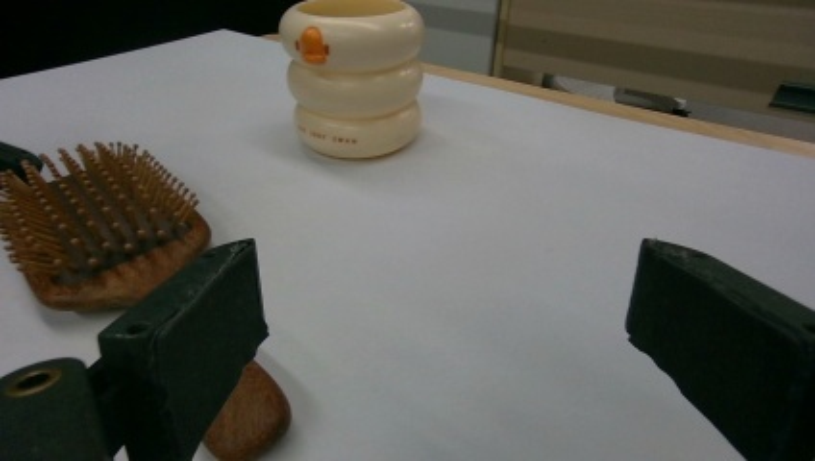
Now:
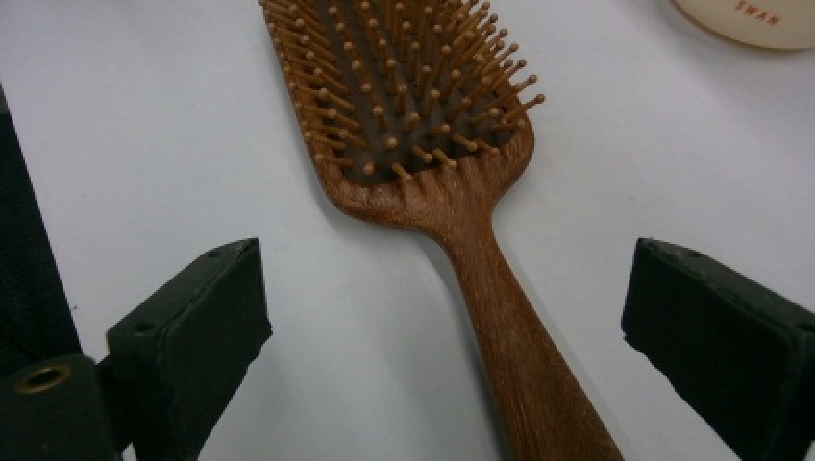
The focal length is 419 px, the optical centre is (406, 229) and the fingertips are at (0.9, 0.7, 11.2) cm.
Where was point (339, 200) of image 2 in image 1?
[48, 300]
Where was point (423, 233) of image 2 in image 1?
[124, 302]
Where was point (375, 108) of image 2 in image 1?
[73, 239]
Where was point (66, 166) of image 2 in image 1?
out of view
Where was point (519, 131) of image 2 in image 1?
[195, 226]
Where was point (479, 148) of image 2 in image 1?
[162, 239]
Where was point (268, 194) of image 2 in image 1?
out of view
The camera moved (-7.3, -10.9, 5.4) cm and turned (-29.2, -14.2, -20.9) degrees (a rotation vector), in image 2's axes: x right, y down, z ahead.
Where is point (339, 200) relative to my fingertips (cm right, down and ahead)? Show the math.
Same point in image 1: (48, 300)
Lens distortion: small
Corrected for the turn = (48, 300) rotated by (29.2, 14.2, 20.9) degrees = (206, -22)
Parallax in y = -22 − 200 = -222 px
Pixels from centre = -22 − 229 = -251 px
Depth = (focal length × move down − pixels from centre × move ahead) / parallax = (419 × (-10.9) − (-251) × 5.4) / (-222) = (-4567.1 − (-1355.4)) / (-222) = -3211.7 / (-222) = 14.5 cm
Right of the camera = (x − centre x) × depth / focal length = (339 − 406) × 14.5 / 419 = -2.3 cm
Down from the camera = (y − centre y) × depth / focal length = (200 − 229) × 14.5 / 419 = -1.0 cm
Offset = (right, down, depth) − fingertips = (-2.3, -1.0, 14.5) − (0.9, 0.7, 11.2) = (-3.2, -1.7, 3.3) cm
Between the fingers? no
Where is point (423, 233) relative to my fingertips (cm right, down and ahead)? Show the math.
Same point in image 1: (124, 302)
Lens distortion: small
Corrected for the turn = (124, 302) rotated by (29.2, 14.2, 20.9) degrees = (268, 3)
Parallax in y = 3 − 233 = -230 px
Pixels from centre = 3 − 229 = -226 px
Depth = (focal length × move down − pixels from centre × move ahead) / parallax = (419 × (-10.9) − (-226) × 5.4) / (-230) = (-4567.1 − (-1220.4)) / (-230) = -3346.7 / (-230) = 14.6 cm
Right of the camera = (x − centre x) × depth / focal length = (423 − 406) × 14.6 / 419 = 0.6 cm
Down from the camera = (y − centre y) × depth / focal length = (233 − 229) × 14.6 / 419 = 0.1 cm
Offset = (right, down, depth) − fingertips = (0.6, 0.1, 14.6) − (0.9, 0.7, 11.2) = (-0.3, -0.6, 3.4) cm
Between the fingers? no
